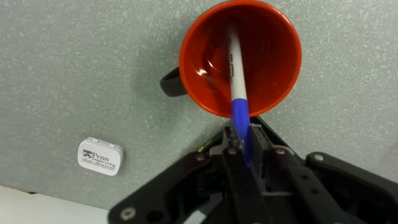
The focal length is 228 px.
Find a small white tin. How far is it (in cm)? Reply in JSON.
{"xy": [101, 156], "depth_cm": 31.4}
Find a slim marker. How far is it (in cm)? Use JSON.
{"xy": [238, 75], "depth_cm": 18.9}
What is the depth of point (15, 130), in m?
0.323
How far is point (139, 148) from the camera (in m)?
0.320
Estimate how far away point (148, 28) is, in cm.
24.3
